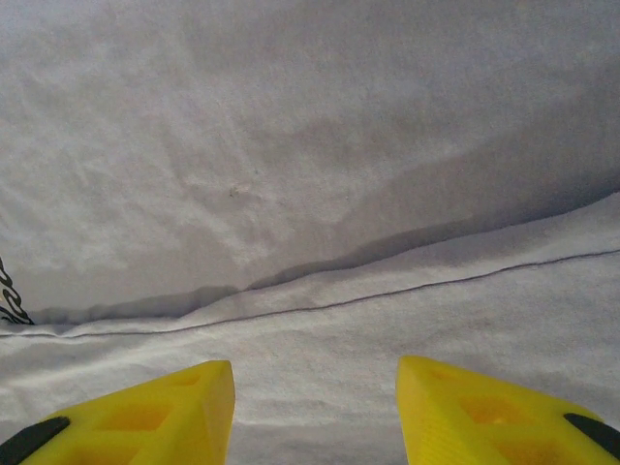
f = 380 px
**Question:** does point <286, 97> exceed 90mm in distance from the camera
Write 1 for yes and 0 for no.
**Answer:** 1

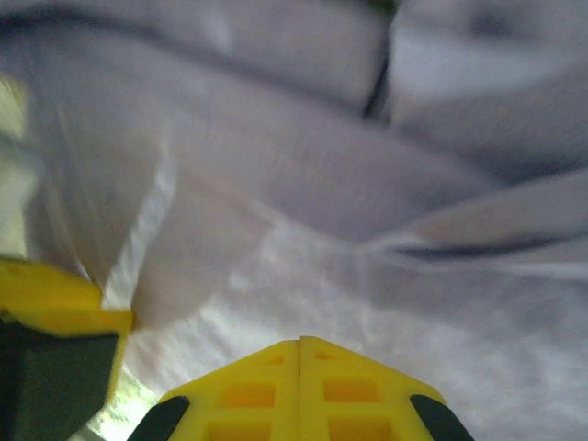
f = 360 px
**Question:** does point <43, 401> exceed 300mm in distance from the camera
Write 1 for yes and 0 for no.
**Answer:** 0

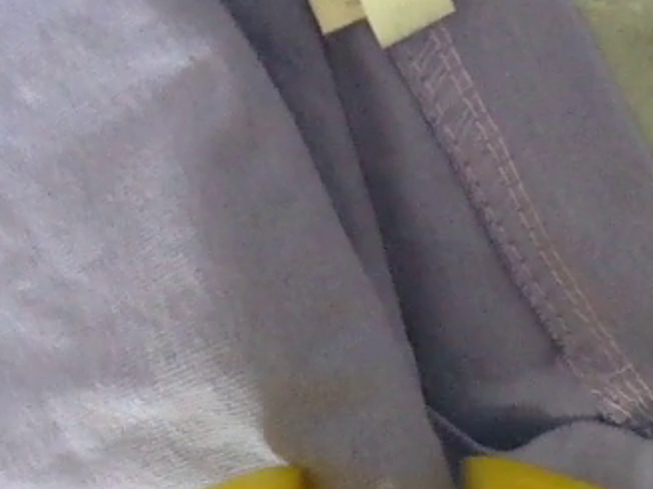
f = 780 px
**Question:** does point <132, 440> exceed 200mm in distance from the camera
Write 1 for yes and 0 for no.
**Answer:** 0

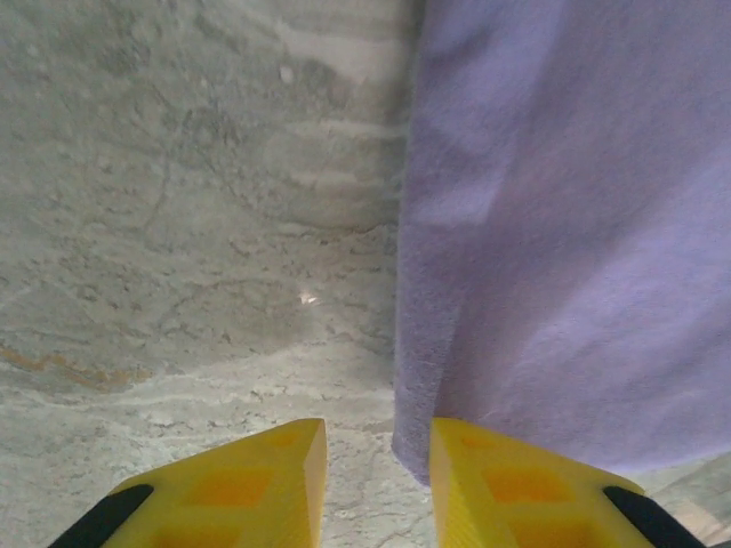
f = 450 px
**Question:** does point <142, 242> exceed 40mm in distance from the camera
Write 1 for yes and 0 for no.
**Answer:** 1

